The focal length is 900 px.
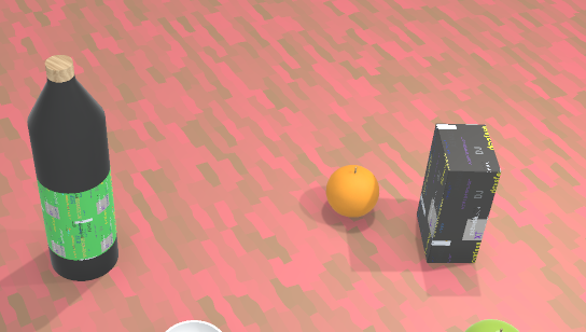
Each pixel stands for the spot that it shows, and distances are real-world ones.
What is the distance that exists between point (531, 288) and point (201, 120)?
0.561m

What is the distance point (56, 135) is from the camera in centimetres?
99.6

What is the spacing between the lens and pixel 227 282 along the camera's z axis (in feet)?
3.823

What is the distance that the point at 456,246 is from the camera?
1.193 meters

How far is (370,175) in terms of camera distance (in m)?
1.243

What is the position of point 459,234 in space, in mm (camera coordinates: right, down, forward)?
(218, 90, 1179)

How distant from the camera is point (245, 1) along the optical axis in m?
1.685

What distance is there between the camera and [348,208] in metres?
1.232

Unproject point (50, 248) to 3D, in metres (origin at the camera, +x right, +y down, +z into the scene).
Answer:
(-0.309, 0.105, 1.139)

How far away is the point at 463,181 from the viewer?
3.659ft

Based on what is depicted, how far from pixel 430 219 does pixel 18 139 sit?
24.68 inches

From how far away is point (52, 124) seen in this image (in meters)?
0.993

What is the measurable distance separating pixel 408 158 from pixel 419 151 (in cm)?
2.7

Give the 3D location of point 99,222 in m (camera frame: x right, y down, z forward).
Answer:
(-0.238, 0.070, 1.100)

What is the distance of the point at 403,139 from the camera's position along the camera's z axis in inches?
55.40

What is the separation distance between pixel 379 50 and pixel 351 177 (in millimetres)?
428
